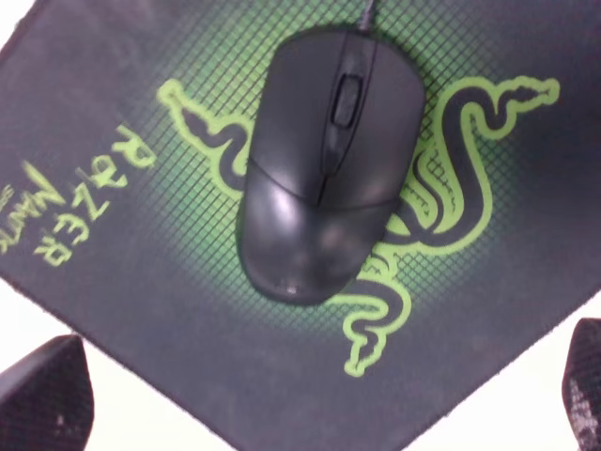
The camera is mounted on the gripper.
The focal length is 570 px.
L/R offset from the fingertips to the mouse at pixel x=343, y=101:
right: 10 mm
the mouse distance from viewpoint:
195 mm
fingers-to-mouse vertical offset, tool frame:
up: 40 mm
